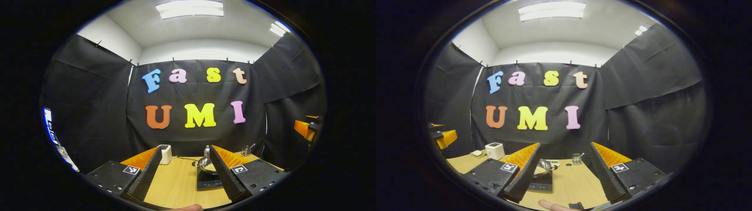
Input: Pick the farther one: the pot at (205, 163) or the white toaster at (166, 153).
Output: white toaster
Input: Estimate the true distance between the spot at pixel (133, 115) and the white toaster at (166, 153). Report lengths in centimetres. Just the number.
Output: 68.5
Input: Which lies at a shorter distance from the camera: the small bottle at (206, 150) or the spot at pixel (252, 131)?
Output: small bottle at (206, 150)
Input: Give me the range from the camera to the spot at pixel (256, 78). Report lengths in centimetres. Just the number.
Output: 101.9
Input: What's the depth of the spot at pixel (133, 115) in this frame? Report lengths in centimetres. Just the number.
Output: 100.4
